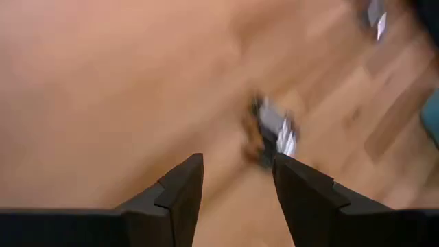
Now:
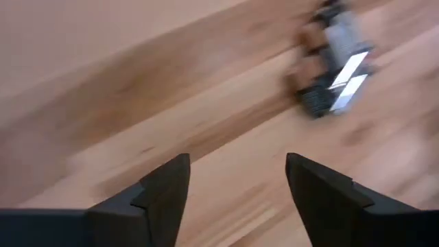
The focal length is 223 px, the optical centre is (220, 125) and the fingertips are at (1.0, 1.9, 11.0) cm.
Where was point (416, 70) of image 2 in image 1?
[334, 120]
